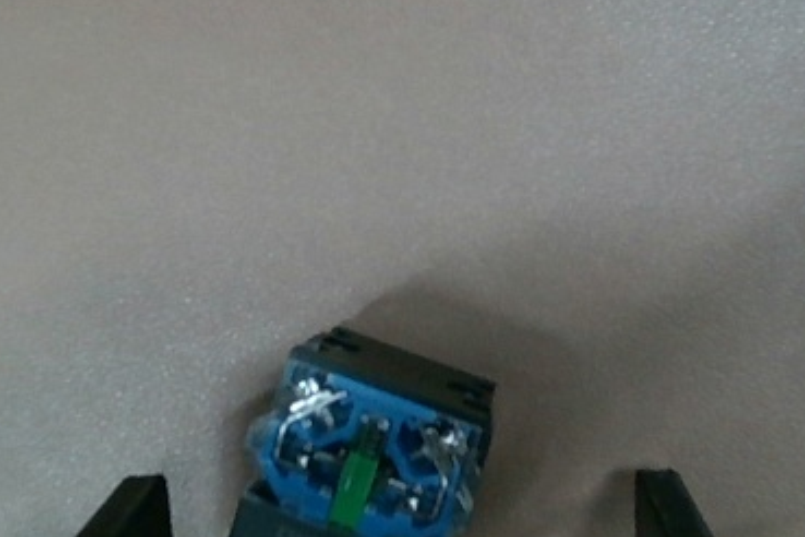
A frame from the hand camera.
the blue-bodied button @ (376, 452) position wrt fingertips:
left: 0.002 meters, then up: 0.022 meters, then back: 0.030 meters
